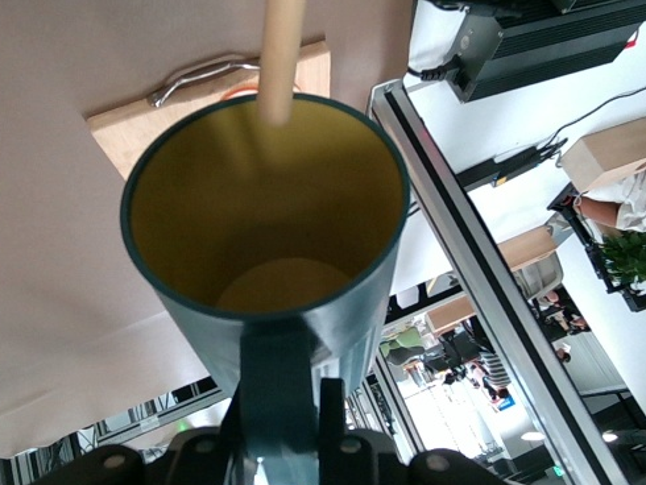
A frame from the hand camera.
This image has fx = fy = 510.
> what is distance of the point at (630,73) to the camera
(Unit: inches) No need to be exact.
around 36 inches
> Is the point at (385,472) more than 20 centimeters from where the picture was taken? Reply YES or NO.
NO
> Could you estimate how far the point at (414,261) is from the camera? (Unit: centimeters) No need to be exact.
around 150 centimeters
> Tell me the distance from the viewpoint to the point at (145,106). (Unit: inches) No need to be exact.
around 18 inches
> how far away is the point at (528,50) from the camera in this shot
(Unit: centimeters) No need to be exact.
around 58 centimeters
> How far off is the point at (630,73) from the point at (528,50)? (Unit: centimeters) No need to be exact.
around 46 centimeters
